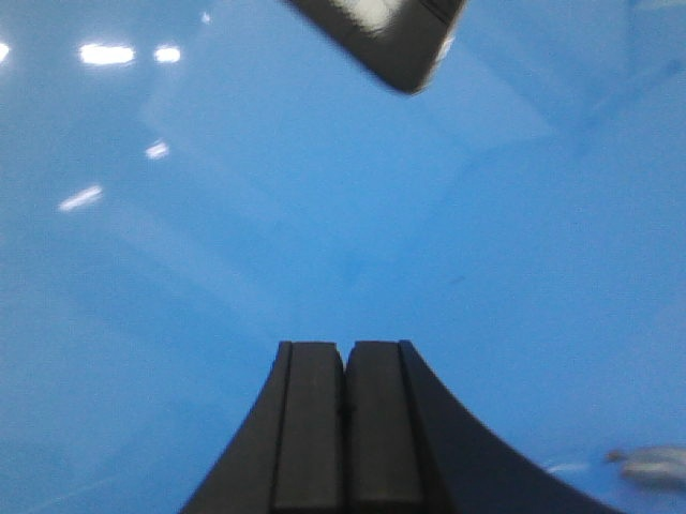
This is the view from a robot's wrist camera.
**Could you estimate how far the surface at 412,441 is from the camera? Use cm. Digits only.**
8.3

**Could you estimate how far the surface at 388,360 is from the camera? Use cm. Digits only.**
10.3

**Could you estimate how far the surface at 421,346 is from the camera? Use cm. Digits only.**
23.9

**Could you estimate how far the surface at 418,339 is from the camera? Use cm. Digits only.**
23.9

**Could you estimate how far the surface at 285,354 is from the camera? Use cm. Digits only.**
10.6

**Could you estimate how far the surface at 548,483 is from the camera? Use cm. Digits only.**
6.9

